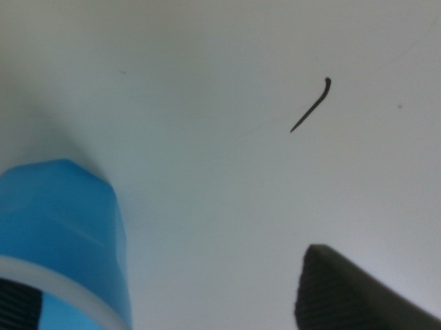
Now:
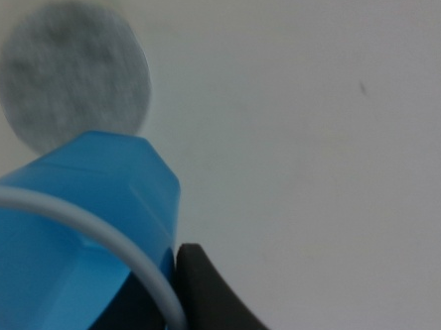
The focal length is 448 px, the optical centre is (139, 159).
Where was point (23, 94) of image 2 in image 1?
out of view
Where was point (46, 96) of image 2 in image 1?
out of view
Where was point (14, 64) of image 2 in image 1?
out of view
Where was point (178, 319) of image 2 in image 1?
on the gripper
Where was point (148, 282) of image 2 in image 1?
on the gripper
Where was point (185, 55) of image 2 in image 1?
out of view
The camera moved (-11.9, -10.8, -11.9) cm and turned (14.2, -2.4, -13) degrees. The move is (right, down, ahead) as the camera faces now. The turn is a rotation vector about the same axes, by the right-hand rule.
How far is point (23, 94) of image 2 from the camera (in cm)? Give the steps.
Match in image 1: out of view, so can't triangulate
Depth by eye ≈ 26.3 cm
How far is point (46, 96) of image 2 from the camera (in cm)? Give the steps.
Match in image 1: out of view, so can't triangulate
Depth by eye ≈ 26.2 cm
